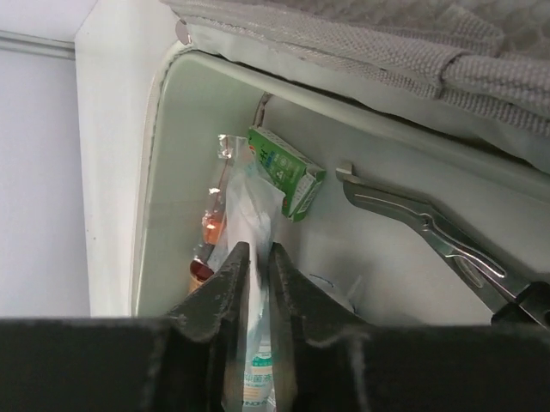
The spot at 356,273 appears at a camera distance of 19.6 centimetres.
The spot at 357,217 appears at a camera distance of 19.3 centimetres.
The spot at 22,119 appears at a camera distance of 73.2 centimetres.
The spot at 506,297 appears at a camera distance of 13.9 centimetres.
